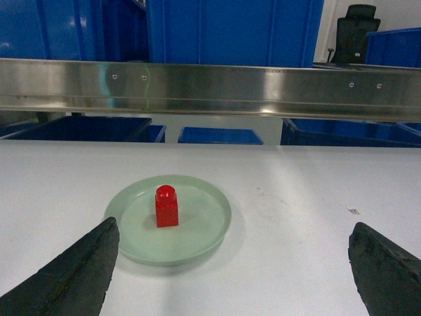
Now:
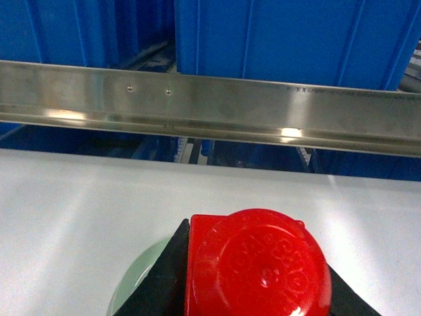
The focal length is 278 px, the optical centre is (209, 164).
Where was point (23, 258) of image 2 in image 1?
[31, 202]
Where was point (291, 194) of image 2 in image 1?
[246, 156]
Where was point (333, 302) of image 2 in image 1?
on the gripper
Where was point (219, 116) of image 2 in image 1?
[183, 94]
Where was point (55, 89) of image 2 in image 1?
[56, 80]
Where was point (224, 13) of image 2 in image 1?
[181, 18]
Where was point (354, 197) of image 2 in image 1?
[296, 156]
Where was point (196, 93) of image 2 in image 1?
[165, 76]
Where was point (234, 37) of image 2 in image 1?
[190, 34]
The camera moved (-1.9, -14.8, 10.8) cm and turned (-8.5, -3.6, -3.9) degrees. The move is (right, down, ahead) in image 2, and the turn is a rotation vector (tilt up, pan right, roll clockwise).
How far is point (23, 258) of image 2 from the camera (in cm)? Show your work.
Same point in image 1: (31, 202)
Lens distortion: small
Without the rotation = (31, 202) rotated by (8.5, 3.6, 3.9) degrees = (55, 149)
Disparity in y = 149 - 258 = -109 px
Pixels from centre = 149 - 164 = -15 px
Depth = (focal length · move down - pixels from centre · move ahead) / disparity = (278 · (-14.8) - (-15) · 10.8) / (-109) = (-4114.4 - (-162)) / (-109) = -3952.4 / (-109) = 36.3 cm
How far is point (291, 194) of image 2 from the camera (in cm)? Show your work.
Same point in image 1: (246, 156)
Lens distortion: small
Without the rotation = (246, 156) rotated by (8.5, 3.6, 3.9) degrees = (267, 117)
Disparity in y = 117 - 194 = -77 px
Pixels from centre = 117 - 164 = -47 px
Depth = (focal length · move down - pixels from centre · move ahead) / disparity = (278 · (-14.8) - (-47) · 10.8) / (-77) = (-4114.4 - (-507.6)) / (-77) = -3606.8 / (-77) = 46.8 cm
